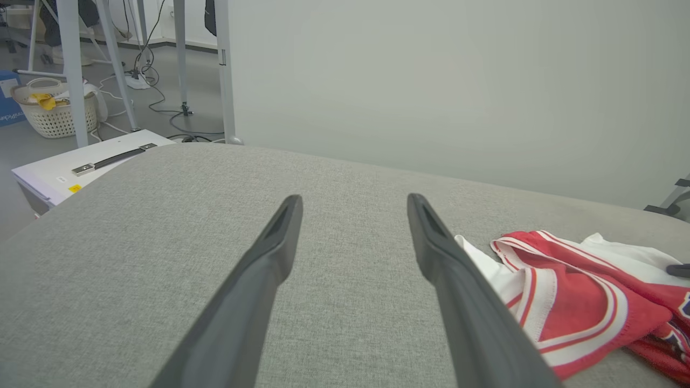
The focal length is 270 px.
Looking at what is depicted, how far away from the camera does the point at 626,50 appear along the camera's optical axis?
453mm

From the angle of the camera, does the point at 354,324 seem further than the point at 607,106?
No

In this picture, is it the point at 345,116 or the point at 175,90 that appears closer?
the point at 345,116

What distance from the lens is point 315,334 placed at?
18.0 centimetres

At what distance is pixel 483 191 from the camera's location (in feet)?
1.304

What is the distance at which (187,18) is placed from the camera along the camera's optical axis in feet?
6.656

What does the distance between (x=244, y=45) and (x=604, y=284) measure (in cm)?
64.8

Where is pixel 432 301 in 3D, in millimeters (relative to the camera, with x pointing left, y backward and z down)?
(-73, -215, 96)

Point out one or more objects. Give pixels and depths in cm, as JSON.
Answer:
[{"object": "garment", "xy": [582, 302], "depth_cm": 20.3}, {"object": "basket", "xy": [51, 108], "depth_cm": 80.1}]

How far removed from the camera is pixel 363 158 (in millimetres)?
639

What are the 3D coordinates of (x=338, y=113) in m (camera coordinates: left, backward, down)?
(0.012, -0.587, -0.159)

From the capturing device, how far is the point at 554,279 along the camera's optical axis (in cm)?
21.8

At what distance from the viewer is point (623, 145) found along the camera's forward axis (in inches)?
21.55

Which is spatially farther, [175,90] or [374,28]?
[175,90]

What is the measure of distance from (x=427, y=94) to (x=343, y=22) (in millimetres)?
216

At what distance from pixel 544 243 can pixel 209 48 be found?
8.673 feet

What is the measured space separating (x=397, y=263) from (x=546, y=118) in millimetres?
525

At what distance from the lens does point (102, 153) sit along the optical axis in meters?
0.605
